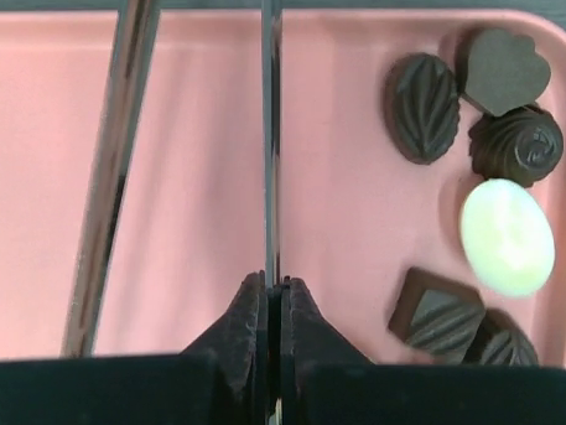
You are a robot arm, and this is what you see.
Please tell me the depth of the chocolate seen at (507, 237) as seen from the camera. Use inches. 6.0 in.
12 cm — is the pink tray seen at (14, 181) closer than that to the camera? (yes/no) No.
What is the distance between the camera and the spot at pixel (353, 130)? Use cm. 16.7 cm.
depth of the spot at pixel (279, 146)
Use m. 0.169 m.
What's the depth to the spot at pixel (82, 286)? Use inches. 6.8 in.
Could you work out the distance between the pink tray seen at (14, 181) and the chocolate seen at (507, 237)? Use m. 0.172 m.
